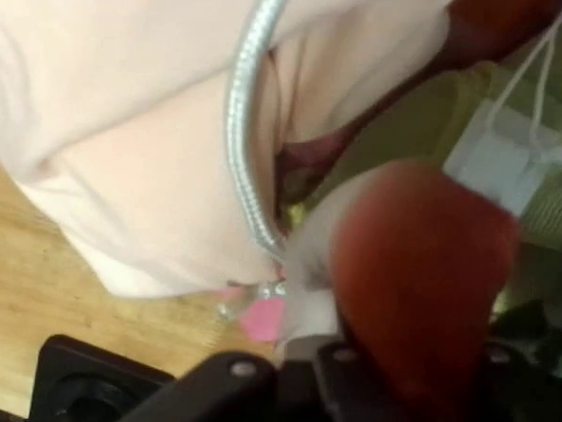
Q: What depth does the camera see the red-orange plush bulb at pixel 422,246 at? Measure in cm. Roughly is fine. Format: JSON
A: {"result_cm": 13}
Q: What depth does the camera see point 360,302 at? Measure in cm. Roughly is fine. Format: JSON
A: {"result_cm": 13}
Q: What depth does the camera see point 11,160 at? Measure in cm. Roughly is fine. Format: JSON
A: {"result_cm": 22}
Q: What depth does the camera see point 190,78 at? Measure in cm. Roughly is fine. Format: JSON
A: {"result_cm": 17}
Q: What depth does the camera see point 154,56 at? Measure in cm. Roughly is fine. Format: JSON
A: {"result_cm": 17}
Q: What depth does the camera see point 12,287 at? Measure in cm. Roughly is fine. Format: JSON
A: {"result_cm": 34}
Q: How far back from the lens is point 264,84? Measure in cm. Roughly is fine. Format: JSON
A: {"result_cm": 17}
